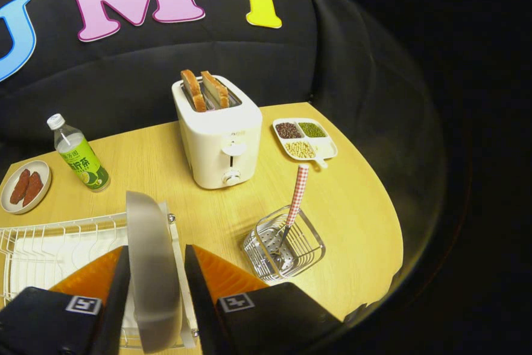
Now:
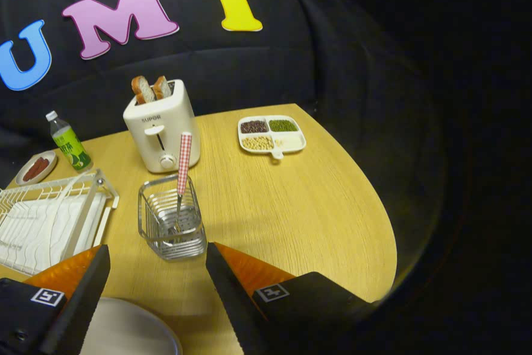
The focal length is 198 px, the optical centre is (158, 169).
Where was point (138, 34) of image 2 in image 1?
[157, 15]
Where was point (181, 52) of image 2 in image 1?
[203, 42]
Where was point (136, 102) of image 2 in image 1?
[193, 108]
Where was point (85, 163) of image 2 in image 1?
[104, 180]
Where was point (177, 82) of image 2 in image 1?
[222, 80]
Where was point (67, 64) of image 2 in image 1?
[57, 48]
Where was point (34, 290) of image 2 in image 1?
on the gripper
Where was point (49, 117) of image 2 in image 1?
[52, 124]
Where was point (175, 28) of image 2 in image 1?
[201, 14]
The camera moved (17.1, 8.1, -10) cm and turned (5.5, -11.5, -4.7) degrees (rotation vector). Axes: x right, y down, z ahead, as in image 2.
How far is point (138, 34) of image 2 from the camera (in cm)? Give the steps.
Same point in image 1: (157, 15)
Lens distortion: too large to triangulate
Depth ~ 49.3 cm
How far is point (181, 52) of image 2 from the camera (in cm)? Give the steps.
Same point in image 1: (203, 42)
Lens distortion: too large to triangulate
Depth ~ 54.1 cm
